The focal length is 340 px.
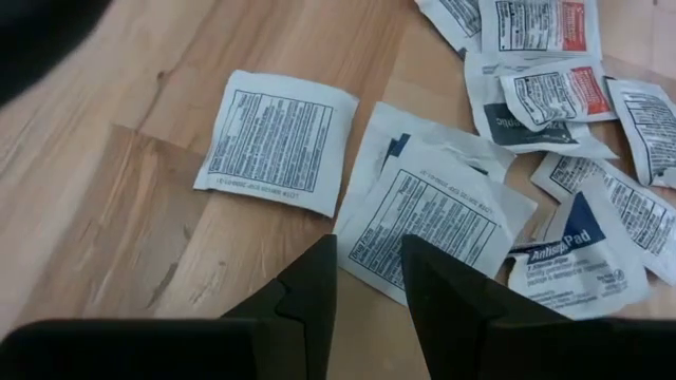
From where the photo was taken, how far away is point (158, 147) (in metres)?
0.114

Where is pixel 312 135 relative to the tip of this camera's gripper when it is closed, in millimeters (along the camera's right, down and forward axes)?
(-20, -39, 10)

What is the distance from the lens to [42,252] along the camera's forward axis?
0.323 feet

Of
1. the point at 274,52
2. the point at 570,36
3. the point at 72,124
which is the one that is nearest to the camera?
the point at 72,124

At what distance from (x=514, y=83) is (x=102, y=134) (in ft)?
0.501

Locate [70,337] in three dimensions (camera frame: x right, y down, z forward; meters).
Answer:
(-0.028, 0.015, 0.035)

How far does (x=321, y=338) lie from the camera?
74 millimetres

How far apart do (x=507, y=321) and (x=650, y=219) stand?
4.48 inches

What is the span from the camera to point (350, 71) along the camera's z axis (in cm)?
13.4

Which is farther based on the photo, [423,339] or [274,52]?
[274,52]

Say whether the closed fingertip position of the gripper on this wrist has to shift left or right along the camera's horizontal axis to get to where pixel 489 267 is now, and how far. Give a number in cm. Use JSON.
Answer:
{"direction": "right", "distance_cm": 3.8}

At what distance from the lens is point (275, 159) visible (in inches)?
4.51

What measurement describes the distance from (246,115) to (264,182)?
2.6cm

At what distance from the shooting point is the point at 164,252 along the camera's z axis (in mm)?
103

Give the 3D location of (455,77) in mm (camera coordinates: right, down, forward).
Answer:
(48, -48, 140)

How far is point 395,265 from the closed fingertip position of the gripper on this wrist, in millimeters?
9

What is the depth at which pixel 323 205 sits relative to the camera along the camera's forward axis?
113mm

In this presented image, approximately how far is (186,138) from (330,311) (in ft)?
0.249

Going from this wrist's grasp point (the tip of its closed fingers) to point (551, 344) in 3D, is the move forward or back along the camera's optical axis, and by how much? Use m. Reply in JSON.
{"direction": "back", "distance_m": 0.067}

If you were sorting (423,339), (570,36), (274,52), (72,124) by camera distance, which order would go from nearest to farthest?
(423,339) < (72,124) < (274,52) < (570,36)

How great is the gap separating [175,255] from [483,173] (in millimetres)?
104

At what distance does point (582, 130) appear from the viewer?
0.137 meters

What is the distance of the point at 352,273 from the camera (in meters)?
0.109

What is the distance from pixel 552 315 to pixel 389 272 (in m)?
0.054

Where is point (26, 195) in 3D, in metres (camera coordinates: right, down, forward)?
(-0.095, 0.001, 0.103)
